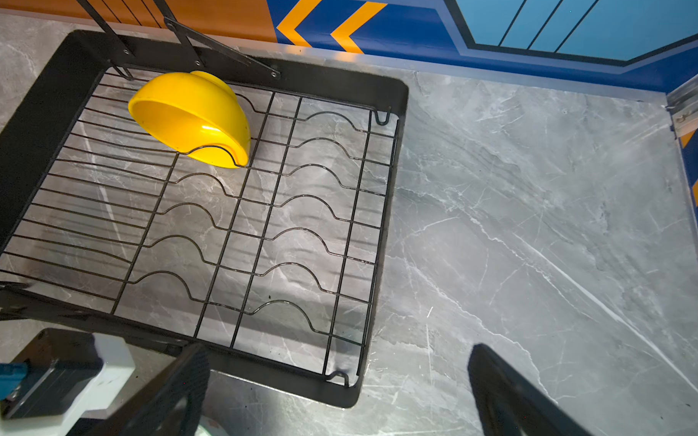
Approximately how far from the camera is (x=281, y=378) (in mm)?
214

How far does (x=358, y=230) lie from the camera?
294 millimetres

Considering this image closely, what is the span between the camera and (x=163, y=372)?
0.076 metres

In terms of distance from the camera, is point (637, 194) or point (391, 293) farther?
point (637, 194)

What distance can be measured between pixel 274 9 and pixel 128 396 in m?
0.466

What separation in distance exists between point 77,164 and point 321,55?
35.7cm

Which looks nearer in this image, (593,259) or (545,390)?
(545,390)

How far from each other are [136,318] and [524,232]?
434 millimetres

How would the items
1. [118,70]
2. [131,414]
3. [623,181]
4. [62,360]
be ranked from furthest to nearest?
[118,70] → [623,181] → [62,360] → [131,414]

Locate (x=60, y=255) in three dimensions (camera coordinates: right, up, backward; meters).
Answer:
(-0.334, -0.041, -0.290)

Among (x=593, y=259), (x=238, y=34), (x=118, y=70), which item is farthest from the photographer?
(x=238, y=34)

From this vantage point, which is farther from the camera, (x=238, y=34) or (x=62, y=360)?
(x=238, y=34)

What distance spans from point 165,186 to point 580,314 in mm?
469

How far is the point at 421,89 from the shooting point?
0.350 m

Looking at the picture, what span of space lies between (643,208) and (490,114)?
195mm

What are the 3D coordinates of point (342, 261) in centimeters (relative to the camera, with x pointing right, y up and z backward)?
(-0.8, -4.4, -28.5)

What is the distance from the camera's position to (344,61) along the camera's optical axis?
0.385 meters

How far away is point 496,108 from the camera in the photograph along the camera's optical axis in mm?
342

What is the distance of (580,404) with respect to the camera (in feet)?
0.835

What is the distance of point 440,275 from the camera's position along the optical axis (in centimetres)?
28.5

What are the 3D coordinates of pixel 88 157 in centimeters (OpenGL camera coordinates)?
(-33.6, 7.3, -32.2)

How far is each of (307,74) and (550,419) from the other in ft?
1.023

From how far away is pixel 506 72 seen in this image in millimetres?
379
